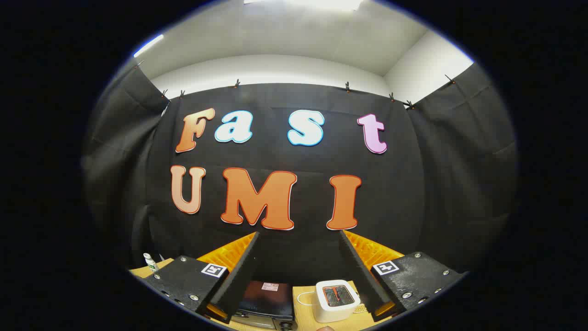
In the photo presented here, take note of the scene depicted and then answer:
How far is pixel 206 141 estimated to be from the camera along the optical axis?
0.696 m

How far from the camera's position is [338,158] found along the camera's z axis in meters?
0.679

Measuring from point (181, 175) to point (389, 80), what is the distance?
9.213ft

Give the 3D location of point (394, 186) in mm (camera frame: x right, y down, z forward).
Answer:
(493, 90, 656)

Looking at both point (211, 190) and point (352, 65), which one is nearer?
point (211, 190)

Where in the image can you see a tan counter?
(304, 309)

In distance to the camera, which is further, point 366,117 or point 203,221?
point 366,117

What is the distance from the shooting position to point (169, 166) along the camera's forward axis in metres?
0.672

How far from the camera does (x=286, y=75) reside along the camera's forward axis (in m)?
1.423

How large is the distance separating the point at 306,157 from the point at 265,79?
1397 mm

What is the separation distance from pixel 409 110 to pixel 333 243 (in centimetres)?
111.1

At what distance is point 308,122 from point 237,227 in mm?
665

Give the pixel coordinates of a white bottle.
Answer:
[150,263]

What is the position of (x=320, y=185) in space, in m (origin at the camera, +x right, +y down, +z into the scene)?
(0.096, 0.070, 0.654)

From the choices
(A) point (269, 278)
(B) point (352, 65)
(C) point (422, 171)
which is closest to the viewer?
(A) point (269, 278)

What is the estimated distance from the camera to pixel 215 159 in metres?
0.673

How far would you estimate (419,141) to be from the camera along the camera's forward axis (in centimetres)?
71.3

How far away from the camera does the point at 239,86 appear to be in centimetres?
77.5

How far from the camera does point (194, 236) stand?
59.3 cm

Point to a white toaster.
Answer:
[336, 299]
